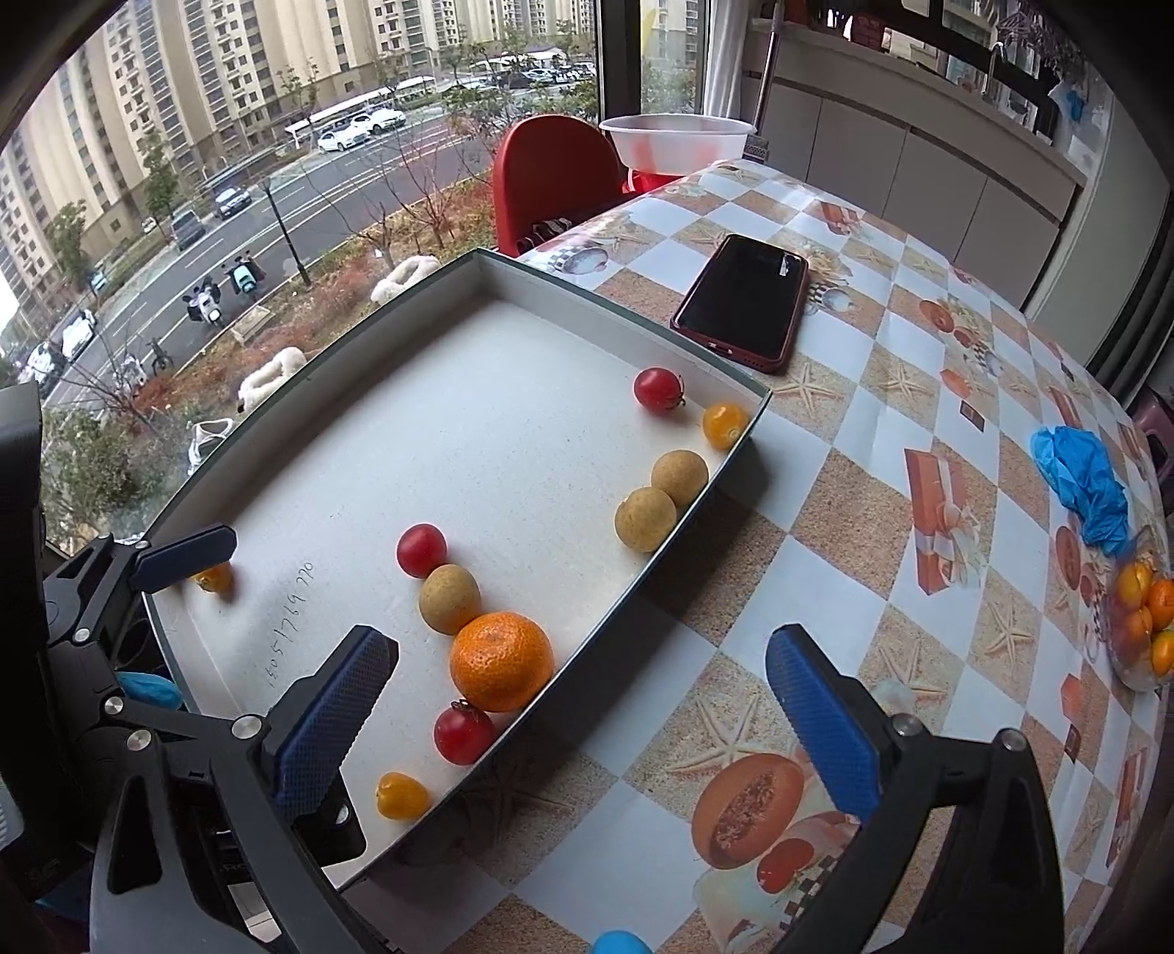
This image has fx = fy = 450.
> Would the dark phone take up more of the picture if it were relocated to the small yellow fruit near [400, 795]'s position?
yes
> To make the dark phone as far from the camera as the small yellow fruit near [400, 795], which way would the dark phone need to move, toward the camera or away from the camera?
toward the camera
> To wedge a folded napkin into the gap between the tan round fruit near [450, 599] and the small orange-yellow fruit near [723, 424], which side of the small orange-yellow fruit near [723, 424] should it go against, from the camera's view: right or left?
left
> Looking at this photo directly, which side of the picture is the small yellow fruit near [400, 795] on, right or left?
left
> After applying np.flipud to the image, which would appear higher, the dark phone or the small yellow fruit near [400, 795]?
the small yellow fruit
